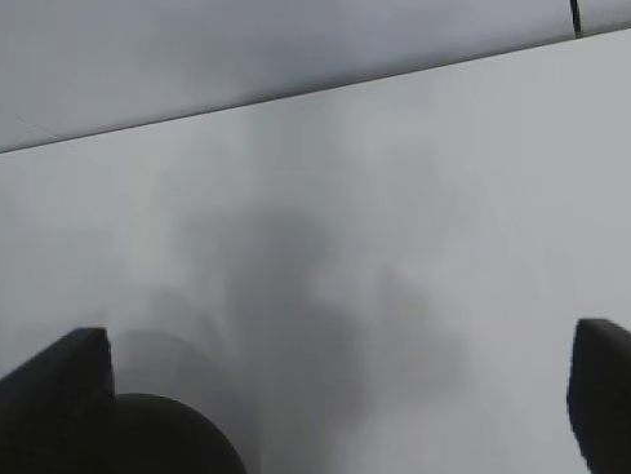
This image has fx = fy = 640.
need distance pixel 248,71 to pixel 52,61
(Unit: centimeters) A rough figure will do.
~13 cm
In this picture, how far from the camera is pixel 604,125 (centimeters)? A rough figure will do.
~39 cm
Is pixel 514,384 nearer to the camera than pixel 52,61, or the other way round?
pixel 514,384
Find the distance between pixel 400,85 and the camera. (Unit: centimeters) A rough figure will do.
~45 cm
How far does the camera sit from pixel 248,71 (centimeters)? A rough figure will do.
~46 cm
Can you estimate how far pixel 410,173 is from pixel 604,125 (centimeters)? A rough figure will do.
~12 cm
